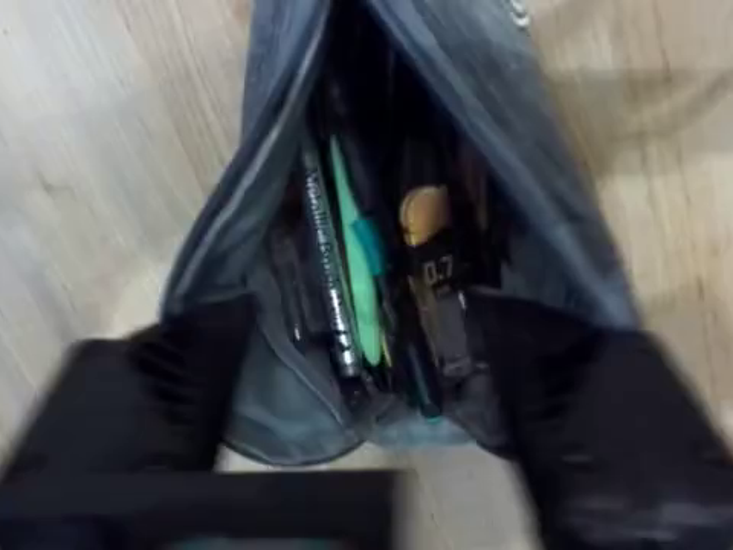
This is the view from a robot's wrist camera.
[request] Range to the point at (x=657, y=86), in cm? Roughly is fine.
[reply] The picture puts the point at (x=657, y=86) at a depth of 22 centimeters.
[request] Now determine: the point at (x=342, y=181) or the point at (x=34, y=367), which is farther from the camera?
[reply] Of the point at (x=342, y=181) and the point at (x=34, y=367), the more distant from the viewpoint is the point at (x=34, y=367).
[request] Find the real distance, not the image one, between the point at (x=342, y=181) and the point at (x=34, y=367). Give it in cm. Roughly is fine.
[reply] Between the point at (x=342, y=181) and the point at (x=34, y=367), the distance is 21 centimeters.
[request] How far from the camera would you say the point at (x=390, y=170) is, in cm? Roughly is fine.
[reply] The point at (x=390, y=170) is at a depth of 22 centimeters.
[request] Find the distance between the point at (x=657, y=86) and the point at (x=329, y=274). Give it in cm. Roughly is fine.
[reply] The vector from the point at (x=657, y=86) to the point at (x=329, y=274) has a length of 15 centimeters.
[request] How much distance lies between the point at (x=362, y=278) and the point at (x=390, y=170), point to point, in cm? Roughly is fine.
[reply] The Euclidean distance from the point at (x=362, y=278) to the point at (x=390, y=170) measures 4 centimeters.
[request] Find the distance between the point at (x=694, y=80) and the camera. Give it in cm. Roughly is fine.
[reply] From the lens, the point at (x=694, y=80) is about 21 centimeters away.
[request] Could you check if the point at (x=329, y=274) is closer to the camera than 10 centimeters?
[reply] nope
